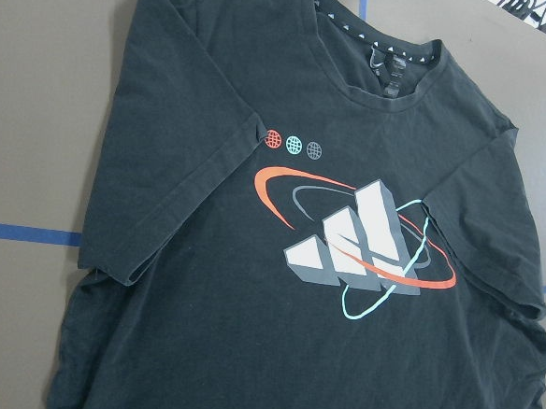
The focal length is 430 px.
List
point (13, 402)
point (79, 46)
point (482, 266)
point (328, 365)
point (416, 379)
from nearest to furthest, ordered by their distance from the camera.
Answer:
point (13, 402) < point (79, 46) < point (328, 365) < point (416, 379) < point (482, 266)

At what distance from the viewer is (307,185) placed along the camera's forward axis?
41.6cm

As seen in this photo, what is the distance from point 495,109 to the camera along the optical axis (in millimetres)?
579

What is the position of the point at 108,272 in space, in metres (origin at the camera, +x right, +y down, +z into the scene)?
(-0.114, 0.047, 0.302)

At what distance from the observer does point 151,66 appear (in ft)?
1.181

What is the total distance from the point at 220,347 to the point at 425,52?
1.362 feet

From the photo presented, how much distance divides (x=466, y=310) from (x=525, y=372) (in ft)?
0.382

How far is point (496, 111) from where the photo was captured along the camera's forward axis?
1.901ft

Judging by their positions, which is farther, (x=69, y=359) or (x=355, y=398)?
(x=355, y=398)

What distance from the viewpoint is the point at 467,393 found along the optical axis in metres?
0.458

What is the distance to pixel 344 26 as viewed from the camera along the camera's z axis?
1.555ft

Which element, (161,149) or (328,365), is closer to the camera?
(161,149)

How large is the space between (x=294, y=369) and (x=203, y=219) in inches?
5.94

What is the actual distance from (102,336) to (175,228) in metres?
0.093

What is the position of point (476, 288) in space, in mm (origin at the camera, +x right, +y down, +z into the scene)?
(233, 96, 499)

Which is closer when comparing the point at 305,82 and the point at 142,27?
the point at 142,27

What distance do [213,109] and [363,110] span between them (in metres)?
0.166

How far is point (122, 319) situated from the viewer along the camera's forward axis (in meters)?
0.319

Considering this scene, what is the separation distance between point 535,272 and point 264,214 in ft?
1.047

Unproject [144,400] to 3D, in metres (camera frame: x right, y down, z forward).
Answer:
(-0.094, 0.144, 0.317)

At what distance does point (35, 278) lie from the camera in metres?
0.300

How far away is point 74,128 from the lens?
0.329 metres

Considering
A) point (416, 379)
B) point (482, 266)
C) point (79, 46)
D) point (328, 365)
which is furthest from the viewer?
point (482, 266)
